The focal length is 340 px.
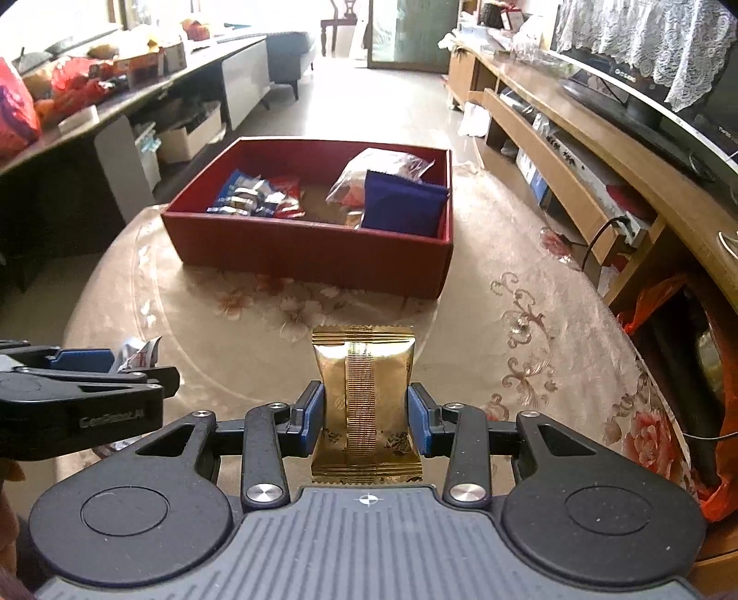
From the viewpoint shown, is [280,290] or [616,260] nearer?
[280,290]

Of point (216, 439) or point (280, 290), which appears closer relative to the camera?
point (216, 439)

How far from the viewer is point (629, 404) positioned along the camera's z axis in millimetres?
229

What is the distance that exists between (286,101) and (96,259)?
122.6 cm

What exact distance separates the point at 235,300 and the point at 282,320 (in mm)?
51

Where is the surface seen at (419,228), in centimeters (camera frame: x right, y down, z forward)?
(4.1, -7.1, 28.1)

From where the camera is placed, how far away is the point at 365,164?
0.997ft

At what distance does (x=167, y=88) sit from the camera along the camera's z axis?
0.533 meters

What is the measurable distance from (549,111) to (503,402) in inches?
17.83

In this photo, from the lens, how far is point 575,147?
0.453 metres

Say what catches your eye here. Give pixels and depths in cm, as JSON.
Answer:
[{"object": "long wooden TV cabinet", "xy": [577, 153], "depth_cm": 44.0}, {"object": "gold wrapped snack", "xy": [365, 397], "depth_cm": 12.6}]

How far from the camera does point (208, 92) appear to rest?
798mm

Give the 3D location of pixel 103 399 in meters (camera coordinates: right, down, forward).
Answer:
(-0.099, 0.032, 0.098)

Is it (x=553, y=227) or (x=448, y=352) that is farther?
(x=553, y=227)

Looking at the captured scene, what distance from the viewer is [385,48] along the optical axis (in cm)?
188.8

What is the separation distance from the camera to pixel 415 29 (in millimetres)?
1790

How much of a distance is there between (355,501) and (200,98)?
43.87 inches

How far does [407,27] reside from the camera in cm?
178.0
